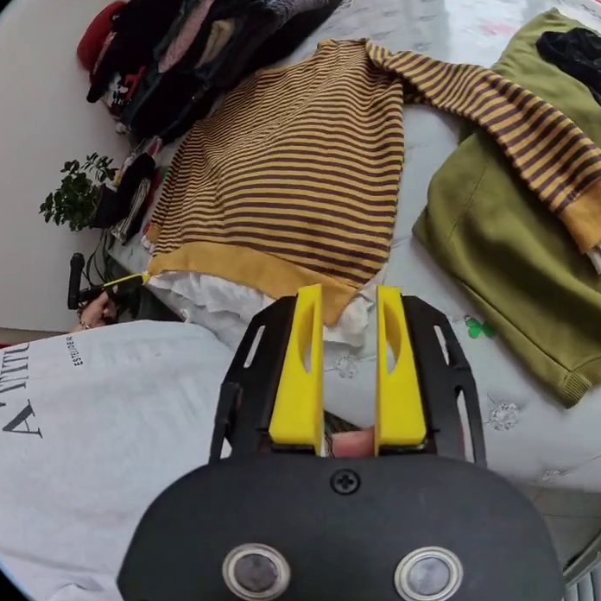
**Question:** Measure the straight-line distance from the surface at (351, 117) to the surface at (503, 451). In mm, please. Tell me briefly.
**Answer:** That's roughly 534 millimetres.

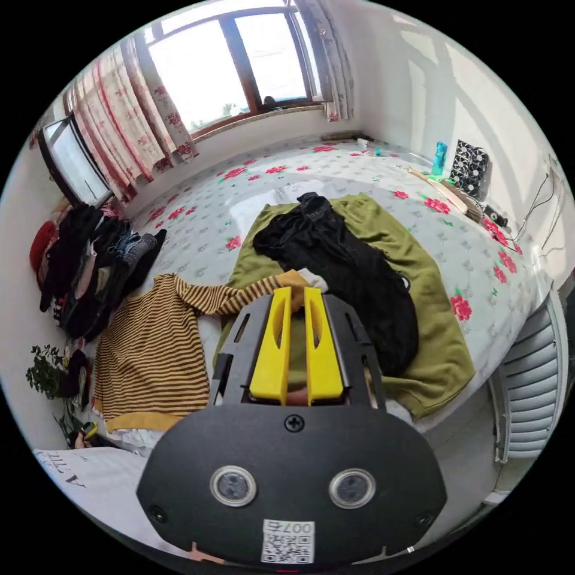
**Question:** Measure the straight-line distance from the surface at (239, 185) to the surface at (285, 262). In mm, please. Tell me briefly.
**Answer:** That's roughly 900 millimetres.

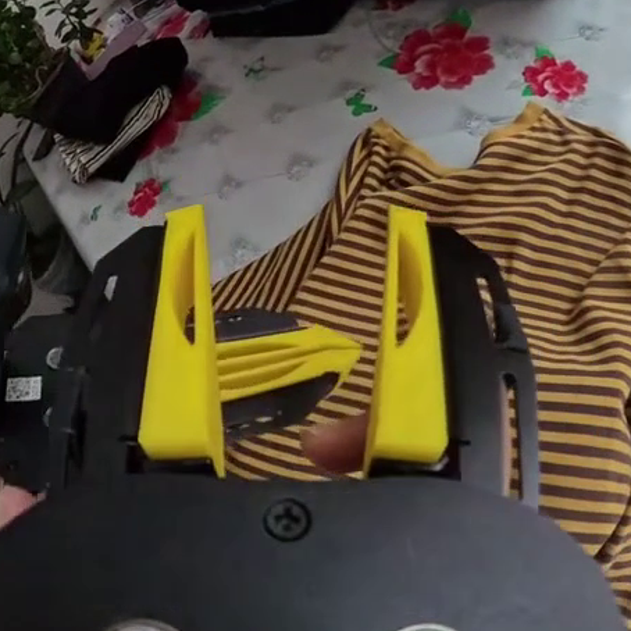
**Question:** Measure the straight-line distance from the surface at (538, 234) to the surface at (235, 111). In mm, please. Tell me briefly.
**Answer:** That's roughly 560 millimetres.

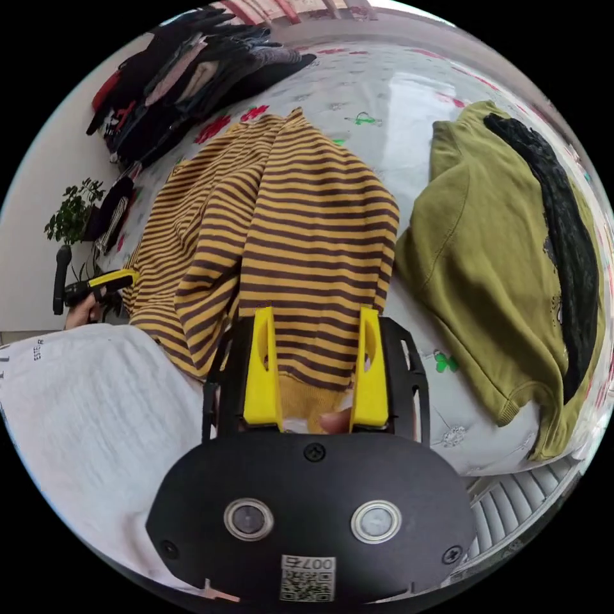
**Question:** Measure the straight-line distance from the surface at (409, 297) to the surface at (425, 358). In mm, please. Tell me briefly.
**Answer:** That's roughly 72 millimetres.

